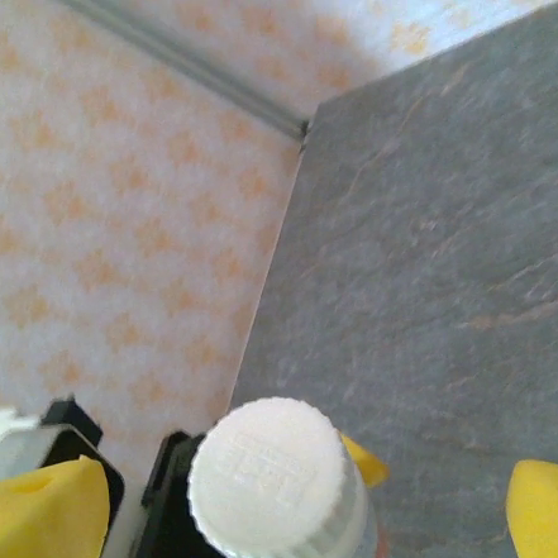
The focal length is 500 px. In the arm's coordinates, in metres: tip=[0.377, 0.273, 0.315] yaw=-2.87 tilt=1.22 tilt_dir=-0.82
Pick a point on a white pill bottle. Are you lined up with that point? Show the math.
White pill bottle: at (280, 504)
Where the gripper would land, going straight down: right of the picture
Error right in the picture ≈ -0.025 m
Error up in the picture ≈ 0.000 m
Picture right, in the arm's axes = (cos(yaw), sin(yaw)) = (cos(-2.87), sin(-2.87)) = (-0.963, -0.268)
Picture up, in the arm's axes = (-sin(yaw), cos(yaw)) = (0.268, -0.963)
Move = error right * picture right + error up * picture up = -0.025 * (-0.963, -0.268) + 0.000 * (0.268, -0.963) = (0.024, 0.007) m
Goal = tip + move = (0.377, 0.273) + (0.024, 0.007) = (0.401, 0.280) m
Distance to move = sqrt(0.024^2 + 0.007^2) = 0.025 m
Lined up (within 0.02 m)? 0.025 >= 0.02, so no
